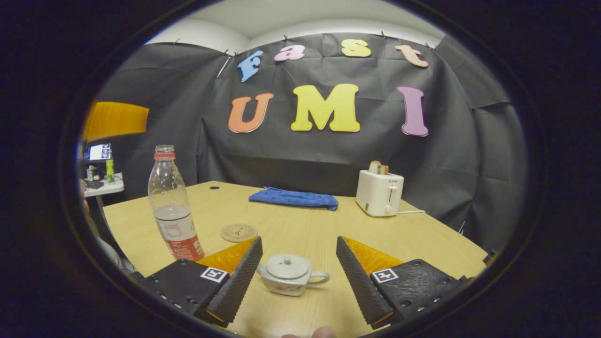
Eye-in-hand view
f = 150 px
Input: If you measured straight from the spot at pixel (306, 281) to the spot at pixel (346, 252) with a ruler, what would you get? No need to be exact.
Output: Best guess: 8 cm.
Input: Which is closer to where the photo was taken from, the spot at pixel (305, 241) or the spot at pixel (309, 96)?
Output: The nearer one is the spot at pixel (305, 241).
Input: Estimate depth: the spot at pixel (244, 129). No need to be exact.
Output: That's 83 cm.
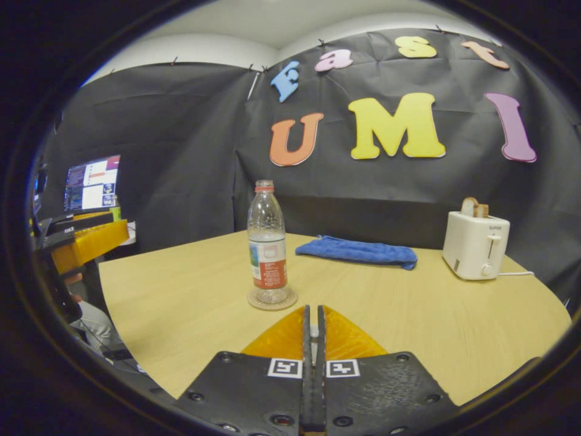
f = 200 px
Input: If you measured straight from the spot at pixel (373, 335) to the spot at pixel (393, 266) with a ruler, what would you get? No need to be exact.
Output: Best guess: 29 cm.
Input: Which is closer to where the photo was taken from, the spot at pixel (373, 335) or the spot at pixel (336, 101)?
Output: The nearer one is the spot at pixel (373, 335).
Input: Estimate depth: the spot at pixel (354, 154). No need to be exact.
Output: That's 68 cm.
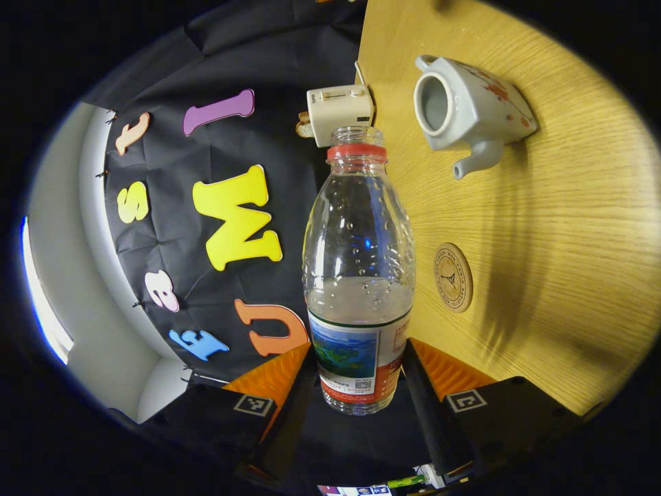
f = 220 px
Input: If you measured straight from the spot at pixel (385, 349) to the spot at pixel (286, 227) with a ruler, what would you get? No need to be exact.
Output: Best guess: 57 cm.
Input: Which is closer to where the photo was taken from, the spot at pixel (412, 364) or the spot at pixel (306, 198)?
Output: The nearer one is the spot at pixel (412, 364).
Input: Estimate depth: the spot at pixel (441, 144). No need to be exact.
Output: That's 10 cm.
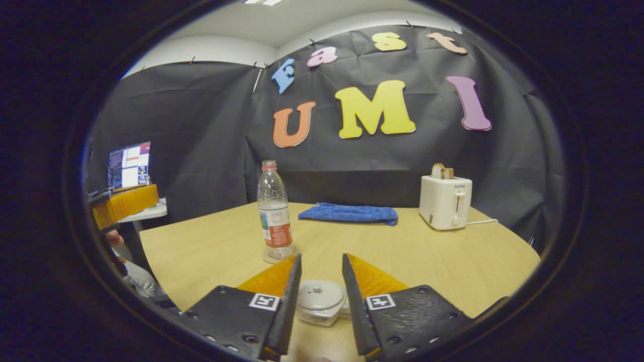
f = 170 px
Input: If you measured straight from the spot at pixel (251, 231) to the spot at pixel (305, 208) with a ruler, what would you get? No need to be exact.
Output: Best guess: 31 cm.
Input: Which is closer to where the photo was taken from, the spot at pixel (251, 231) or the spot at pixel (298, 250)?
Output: The nearer one is the spot at pixel (298, 250).
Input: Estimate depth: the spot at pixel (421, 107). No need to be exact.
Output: That's 49 cm.
